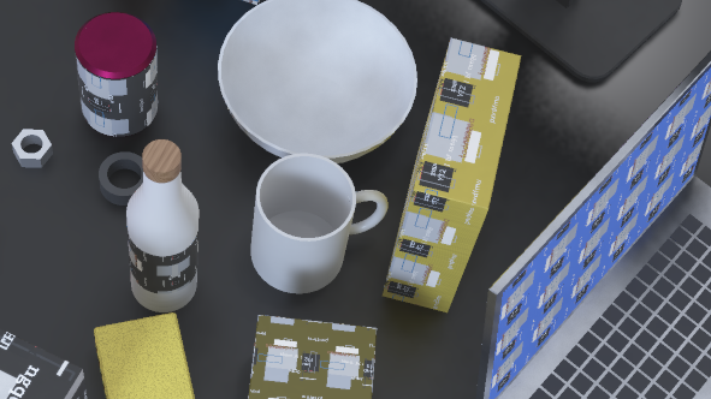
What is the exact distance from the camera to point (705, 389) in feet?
4.34

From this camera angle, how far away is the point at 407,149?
1.43 metres

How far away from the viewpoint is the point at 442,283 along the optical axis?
1.29 metres

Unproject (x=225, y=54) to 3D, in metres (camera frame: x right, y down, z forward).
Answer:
(-0.124, -0.139, 1.384)

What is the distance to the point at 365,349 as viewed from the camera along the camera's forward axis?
1.22 metres

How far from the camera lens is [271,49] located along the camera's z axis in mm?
1439

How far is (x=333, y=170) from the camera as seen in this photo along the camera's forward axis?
1.29 meters

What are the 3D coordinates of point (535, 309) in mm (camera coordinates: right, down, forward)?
(153, 93, 1228)

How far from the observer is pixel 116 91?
4.341ft

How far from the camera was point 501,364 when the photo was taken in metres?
1.24

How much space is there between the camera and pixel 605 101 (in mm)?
1479
